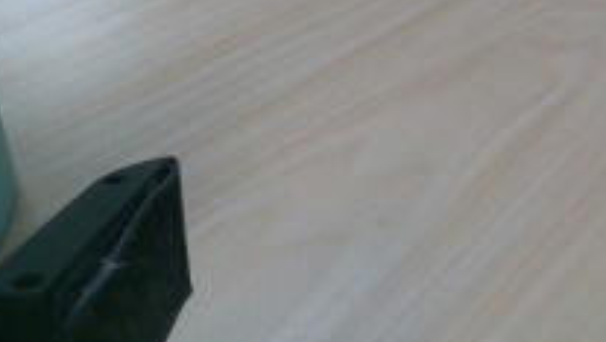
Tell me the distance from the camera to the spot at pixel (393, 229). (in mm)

Approximately 190 millimeters.

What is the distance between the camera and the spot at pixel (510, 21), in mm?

Approximately 254 millimeters.

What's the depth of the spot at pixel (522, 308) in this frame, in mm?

Approximately 176 millimeters.

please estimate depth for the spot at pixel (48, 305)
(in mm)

Approximately 67 millimeters.

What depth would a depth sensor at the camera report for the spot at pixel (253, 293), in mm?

Approximately 174 millimeters.

